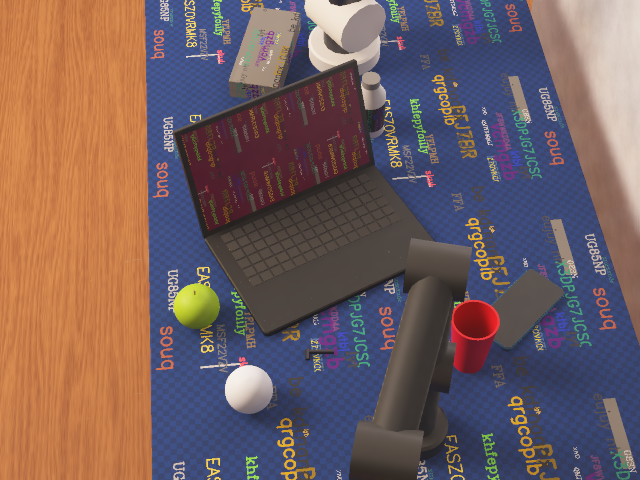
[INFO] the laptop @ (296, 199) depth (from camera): 1.82 meters.
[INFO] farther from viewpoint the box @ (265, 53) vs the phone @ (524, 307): The box.
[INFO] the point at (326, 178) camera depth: 1.83 meters.
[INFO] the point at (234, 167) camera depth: 1.74 meters.
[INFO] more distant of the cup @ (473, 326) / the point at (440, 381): The cup @ (473, 326).
